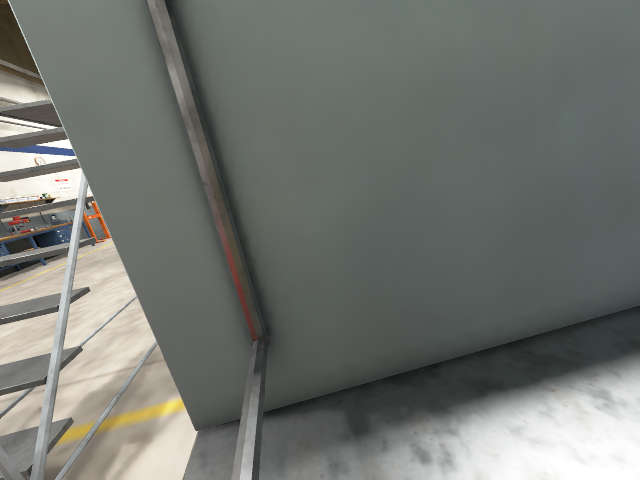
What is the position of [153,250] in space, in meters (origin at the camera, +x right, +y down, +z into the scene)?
(-0.150, 0.009, 0.234)

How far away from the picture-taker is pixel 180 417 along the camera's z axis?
1.360 meters

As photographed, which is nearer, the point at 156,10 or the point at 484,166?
the point at 156,10

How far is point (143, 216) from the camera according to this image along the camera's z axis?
0.741ft

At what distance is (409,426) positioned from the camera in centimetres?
25.4

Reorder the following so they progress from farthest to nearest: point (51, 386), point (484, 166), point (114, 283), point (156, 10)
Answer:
point (114, 283) → point (51, 386) → point (484, 166) → point (156, 10)

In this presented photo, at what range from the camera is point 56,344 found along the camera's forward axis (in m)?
1.151

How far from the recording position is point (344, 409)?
0.284m

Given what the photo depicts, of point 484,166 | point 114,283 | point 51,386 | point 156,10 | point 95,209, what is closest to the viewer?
point 156,10

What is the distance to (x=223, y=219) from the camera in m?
0.220

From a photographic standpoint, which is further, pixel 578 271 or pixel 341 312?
pixel 578 271

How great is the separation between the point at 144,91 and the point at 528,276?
1.398ft

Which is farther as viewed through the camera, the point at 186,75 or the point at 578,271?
the point at 578,271

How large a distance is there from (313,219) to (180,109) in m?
0.138

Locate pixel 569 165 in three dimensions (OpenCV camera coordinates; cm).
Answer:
(26.5, -7.9, 27.5)

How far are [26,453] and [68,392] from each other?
34.01 inches

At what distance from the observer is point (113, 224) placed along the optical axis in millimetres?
224

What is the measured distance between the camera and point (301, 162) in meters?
0.234

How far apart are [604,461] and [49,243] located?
10124 mm

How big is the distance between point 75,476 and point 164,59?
182.8cm

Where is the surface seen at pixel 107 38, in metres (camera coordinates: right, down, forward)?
(-0.157, -0.149, 0.191)

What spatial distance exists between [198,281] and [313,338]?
133 millimetres

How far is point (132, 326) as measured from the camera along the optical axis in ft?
8.021
